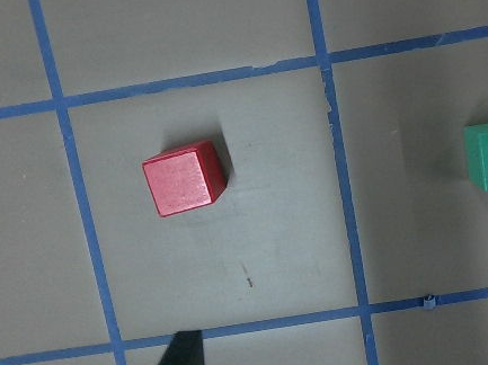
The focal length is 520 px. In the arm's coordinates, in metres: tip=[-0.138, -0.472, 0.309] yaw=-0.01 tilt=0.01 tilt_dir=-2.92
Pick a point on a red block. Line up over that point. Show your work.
Red block: pixel (186, 178)
Spot straight below the gripper: (337, 174)
Error right in the image ≈ -0.124 m
Error up in the image ≈ 0.008 m
Image right, in the arm's axes = (cos(yaw), sin(yaw)) = (cos(-0.01), sin(-0.01)) = (1.000, -0.010)
Image up, in the arm's axes = (-sin(yaw), cos(yaw)) = (0.010, 1.000)
Move = error right · image right + error up · image up = -0.124 · (1.000, -0.010) + 0.008 · (0.010, 1.000) = (-0.124, 0.009) m
Goal = tip + move = (-0.138, -0.472) + (-0.124, 0.009) = (-0.262, -0.463) m
Length of the move = √((-0.124)² + 0.009²) = 0.124 m
Lined up to begin with (within 0.02 m)? 0.124 ≥ 0.02, so no
